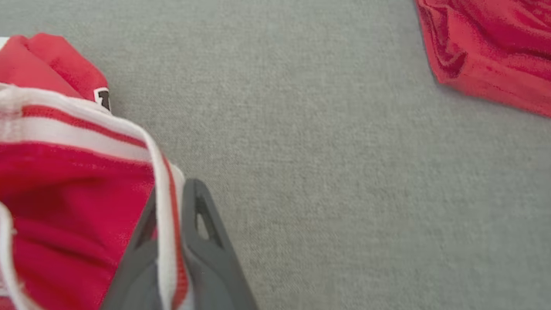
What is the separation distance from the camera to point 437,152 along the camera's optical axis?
0.21 m

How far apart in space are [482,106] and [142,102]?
0.19m

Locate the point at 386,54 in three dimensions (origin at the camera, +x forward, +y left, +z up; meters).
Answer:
(0.245, -0.065, 0.060)

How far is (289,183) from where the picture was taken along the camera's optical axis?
0.633ft

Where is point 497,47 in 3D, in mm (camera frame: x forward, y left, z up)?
(229, -117, 58)

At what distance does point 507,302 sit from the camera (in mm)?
172

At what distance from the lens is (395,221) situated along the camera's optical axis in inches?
7.33

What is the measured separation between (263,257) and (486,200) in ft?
0.34

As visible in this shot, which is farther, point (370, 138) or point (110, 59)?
point (110, 59)

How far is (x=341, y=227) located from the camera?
0.18 m

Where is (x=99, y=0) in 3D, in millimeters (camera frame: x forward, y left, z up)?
(285, 142, 127)

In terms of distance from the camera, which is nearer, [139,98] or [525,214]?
[525,214]

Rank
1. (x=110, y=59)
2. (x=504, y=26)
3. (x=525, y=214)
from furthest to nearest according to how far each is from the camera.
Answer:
(x=110, y=59), (x=504, y=26), (x=525, y=214)

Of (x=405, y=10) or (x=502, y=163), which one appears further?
(x=405, y=10)

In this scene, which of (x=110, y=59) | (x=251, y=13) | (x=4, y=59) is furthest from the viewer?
(x=251, y=13)

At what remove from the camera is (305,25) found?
0.26 metres

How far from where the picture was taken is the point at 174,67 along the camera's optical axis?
0.769 feet

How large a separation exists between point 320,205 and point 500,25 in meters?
0.13

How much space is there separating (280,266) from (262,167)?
50 mm

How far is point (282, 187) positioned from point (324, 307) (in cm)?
5.7

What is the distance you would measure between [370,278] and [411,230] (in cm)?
3.0

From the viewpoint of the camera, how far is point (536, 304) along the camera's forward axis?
0.17 metres

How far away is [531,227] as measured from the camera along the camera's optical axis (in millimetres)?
189
